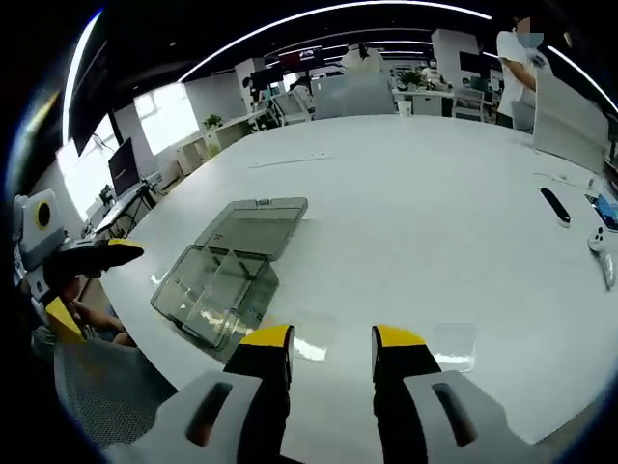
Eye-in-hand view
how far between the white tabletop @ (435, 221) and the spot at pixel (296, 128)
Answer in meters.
approx. 0.93 m
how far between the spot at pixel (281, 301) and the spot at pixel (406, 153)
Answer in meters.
approx. 0.46 m
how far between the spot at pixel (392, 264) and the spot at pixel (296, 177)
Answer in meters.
approx. 0.33 m
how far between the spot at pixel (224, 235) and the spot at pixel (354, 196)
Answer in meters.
approx. 0.23 m
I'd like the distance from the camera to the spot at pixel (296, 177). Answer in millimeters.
approx. 465 mm
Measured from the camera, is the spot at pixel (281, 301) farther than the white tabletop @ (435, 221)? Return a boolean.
false
